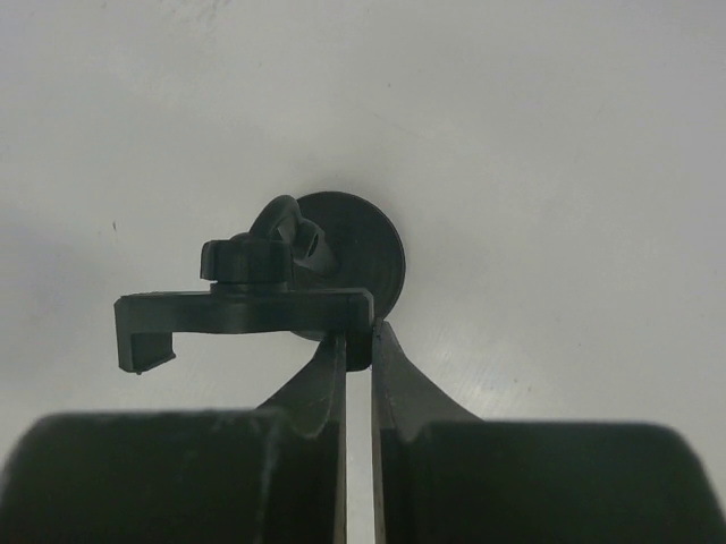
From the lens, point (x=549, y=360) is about 32.4cm away.
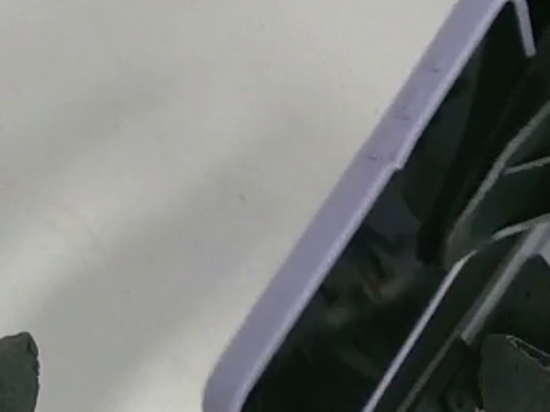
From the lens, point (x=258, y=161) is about 56.0cm away.
